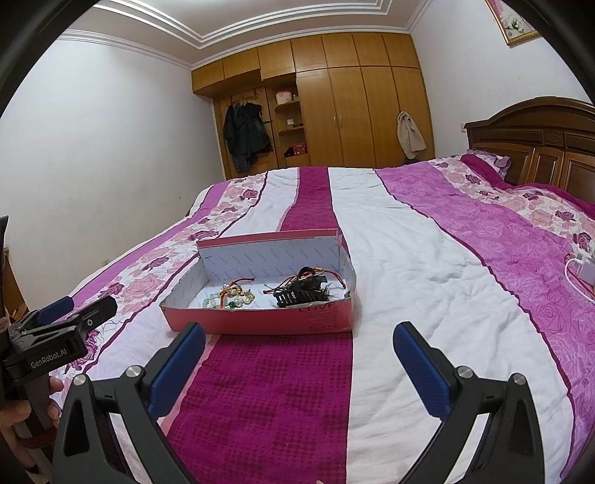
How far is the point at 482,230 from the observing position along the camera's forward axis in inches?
18.03

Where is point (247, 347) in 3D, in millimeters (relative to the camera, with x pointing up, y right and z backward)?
(-110, -62, -264)

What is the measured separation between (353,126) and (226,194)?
188.4 cm

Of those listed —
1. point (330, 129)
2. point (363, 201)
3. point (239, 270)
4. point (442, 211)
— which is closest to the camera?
point (239, 270)

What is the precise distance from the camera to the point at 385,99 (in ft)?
6.804

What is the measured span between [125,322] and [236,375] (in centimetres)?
27.4

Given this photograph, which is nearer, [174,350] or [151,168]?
[174,350]

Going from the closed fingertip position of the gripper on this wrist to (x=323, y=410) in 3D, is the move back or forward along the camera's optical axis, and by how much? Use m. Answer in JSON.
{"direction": "forward", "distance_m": 0.047}

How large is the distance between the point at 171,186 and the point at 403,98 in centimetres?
287.8

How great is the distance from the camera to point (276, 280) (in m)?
0.413

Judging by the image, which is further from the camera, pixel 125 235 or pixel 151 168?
pixel 151 168

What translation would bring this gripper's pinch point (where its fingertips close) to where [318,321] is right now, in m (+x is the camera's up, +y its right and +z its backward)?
(-0.038, 0.024, -0.136)

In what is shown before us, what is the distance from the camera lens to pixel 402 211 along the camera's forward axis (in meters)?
0.689

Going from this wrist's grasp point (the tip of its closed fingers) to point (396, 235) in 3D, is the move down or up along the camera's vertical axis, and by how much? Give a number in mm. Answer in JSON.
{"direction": "up", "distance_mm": 90}

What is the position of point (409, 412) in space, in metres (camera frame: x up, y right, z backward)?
(-0.137, 0.100, -0.151)

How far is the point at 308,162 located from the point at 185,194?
154.7 centimetres

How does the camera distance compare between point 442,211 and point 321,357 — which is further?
point 442,211

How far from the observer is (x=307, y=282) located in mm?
311

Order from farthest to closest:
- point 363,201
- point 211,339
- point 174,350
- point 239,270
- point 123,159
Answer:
point 123,159
point 363,201
point 239,270
point 211,339
point 174,350

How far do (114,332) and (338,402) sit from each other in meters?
0.389

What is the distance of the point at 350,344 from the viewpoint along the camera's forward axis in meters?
0.248

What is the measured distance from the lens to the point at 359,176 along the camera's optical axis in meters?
1.204

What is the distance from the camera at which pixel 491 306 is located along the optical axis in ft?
0.769

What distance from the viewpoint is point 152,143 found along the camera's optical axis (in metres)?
1.769

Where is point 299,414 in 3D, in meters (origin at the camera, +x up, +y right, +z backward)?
(-0.145, 0.002, -0.176)

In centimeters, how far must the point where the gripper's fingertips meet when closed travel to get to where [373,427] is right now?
12.9

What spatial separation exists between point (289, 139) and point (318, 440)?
3.304 meters
